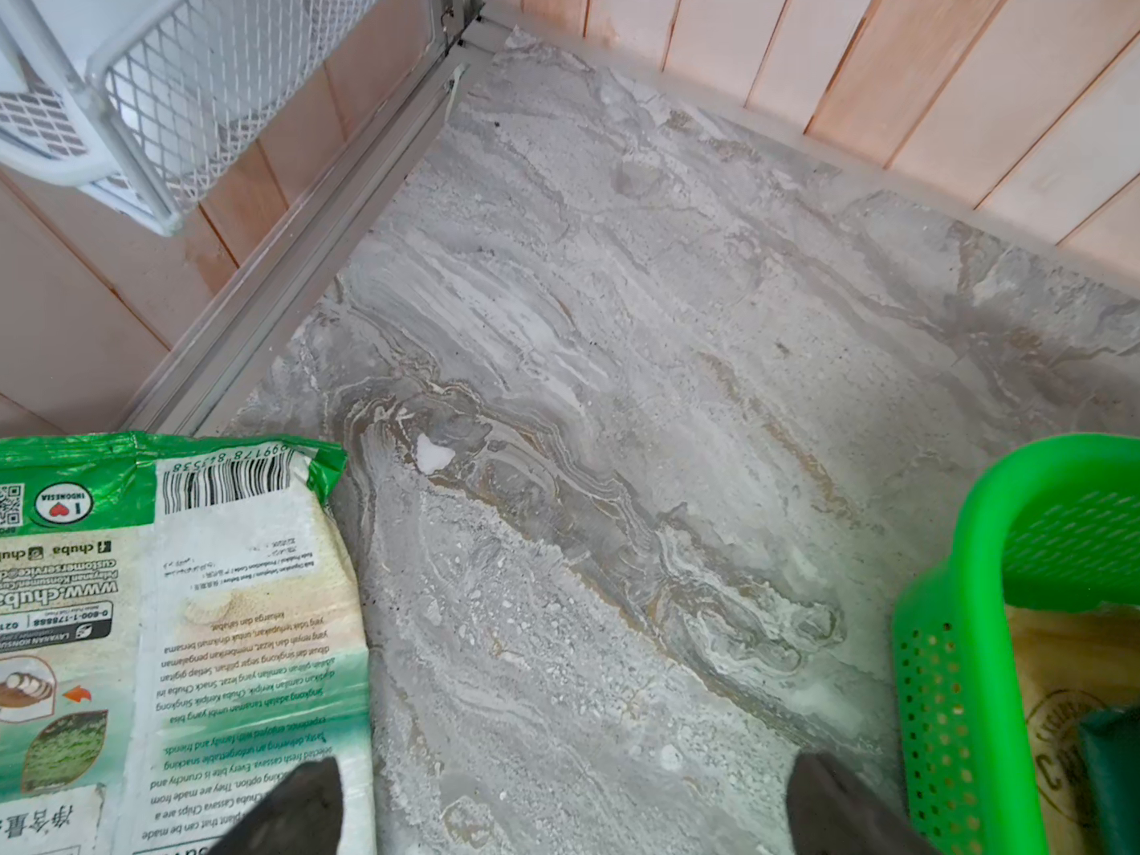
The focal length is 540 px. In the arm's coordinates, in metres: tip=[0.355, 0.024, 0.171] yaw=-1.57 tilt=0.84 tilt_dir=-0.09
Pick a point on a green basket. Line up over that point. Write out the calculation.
Green basket: at (1095, 520)
Spot straight below the gripper: (530, 725)
Error right in the picture ≈ 0.232 m
Error up in the picture ≈ 0.074 m
Picture right, in the arm's axes = (cos(yaw), sin(yaw)) = (cos(-1.57), sin(-1.57)) = (0.001, -1.000)
Picture up, in the arm's axes = (-sin(yaw), cos(yaw)) = (1.000, 0.001)
Move = error right × picture right + error up × picture up = 0.232 × (0.001, -1.000) + 0.074 × (1.000, 0.001) = (0.074, -0.232) m
Goal = tip + move = (0.355, 0.024) + (0.074, -0.232) = (0.429, -0.208) m
Distance to move = √(0.074² + (-0.232)²) = 0.244 m
Lined up before the move (within 0.02 m)? 0.244 ≥ 0.02, so no
